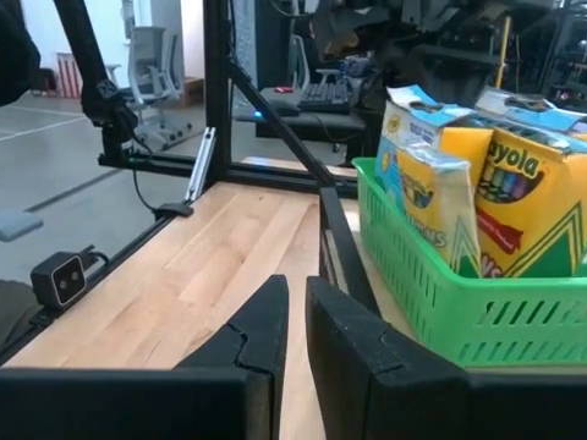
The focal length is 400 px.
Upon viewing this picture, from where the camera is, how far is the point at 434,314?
0.570 feet

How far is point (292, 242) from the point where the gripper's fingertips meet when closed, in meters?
0.473

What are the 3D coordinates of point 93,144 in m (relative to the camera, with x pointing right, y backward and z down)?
(-1.975, -3.755, -0.743)

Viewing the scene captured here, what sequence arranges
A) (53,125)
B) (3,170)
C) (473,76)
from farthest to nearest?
(53,125) → (3,170) → (473,76)

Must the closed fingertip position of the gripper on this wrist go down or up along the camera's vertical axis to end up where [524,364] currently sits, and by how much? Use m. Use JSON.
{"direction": "down", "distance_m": 0.048}

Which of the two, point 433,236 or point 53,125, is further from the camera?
point 53,125

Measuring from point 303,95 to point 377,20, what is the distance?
0.970 meters

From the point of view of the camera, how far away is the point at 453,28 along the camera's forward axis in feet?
0.834

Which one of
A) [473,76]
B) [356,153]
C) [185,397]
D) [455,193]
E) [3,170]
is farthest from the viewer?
[3,170]

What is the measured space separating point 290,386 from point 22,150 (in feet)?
13.408

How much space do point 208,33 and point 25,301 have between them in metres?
0.584

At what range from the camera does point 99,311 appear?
416 millimetres

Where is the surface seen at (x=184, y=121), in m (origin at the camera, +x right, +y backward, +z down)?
(-1.178, -4.162, -1.055)

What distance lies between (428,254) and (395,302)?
6.9 cm

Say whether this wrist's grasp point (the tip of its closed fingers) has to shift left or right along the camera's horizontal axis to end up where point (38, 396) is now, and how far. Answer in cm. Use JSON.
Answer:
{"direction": "left", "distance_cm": 2.4}

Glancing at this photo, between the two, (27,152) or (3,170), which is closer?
(3,170)

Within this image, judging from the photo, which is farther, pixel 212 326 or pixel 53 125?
pixel 53 125

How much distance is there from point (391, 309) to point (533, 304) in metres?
0.078

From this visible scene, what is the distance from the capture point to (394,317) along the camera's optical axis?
221 mm

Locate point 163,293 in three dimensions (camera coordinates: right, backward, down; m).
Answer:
(-0.153, -0.451, 0.086)

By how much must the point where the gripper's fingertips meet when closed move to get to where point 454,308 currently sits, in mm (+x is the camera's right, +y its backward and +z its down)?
(61, -52, 16)

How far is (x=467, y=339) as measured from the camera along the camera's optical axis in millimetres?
172

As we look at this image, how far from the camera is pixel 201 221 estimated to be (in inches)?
24.62

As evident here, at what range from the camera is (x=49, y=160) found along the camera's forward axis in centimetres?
325.9

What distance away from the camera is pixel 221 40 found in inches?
26.66

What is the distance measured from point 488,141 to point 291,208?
20.00 inches

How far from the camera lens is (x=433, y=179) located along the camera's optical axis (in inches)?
6.27
